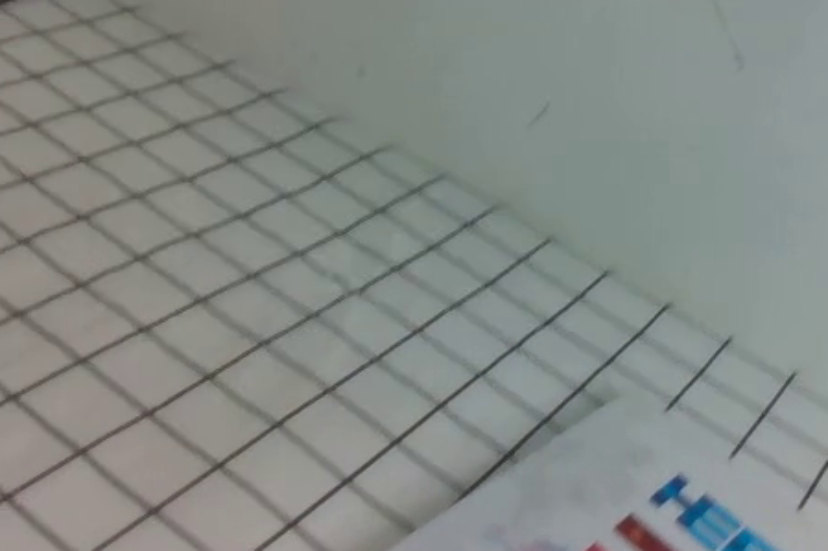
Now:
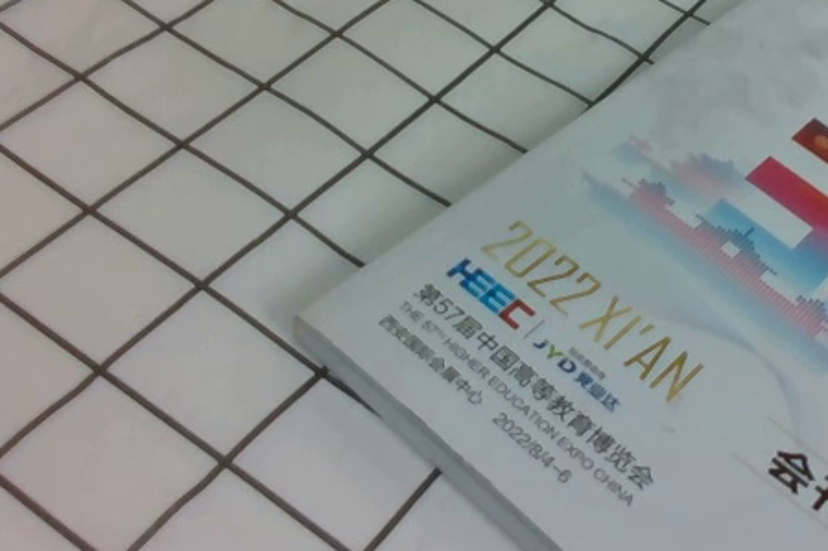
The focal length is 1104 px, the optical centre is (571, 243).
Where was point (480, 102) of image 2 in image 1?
[380, 486]
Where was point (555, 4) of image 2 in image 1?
[444, 408]
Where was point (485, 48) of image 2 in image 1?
[388, 441]
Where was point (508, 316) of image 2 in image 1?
out of view
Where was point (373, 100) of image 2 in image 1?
[299, 480]
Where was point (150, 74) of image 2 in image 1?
[133, 452]
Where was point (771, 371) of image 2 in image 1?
out of view
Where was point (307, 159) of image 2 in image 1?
[245, 527]
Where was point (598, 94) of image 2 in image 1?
[470, 485]
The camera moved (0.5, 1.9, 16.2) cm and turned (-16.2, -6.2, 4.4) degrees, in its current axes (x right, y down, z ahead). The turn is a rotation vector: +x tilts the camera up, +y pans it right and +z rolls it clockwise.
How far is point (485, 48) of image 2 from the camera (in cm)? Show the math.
Match in image 1: (388, 441)
Lens distortion: small
With the camera's turn undone = (388, 441) rotated by (16.2, 6.2, -4.4) degrees = (515, 134)
Disparity in y = 134 − 48 = 86 px
Pixels from centre = 134 − 243 = -109 px
Depth = (focal length × move down − pixels from centre × move ahead) / disparity = (1104 × 1.9 − (-109) × 16.2) / 86 = (2097.6 − (-1765.8)) / 86 = 3863.4 / 86 = 44.9 cm
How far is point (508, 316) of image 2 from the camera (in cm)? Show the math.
Match in image 1: out of view, so can't triangulate
Estimated depth ≈ 35.9 cm
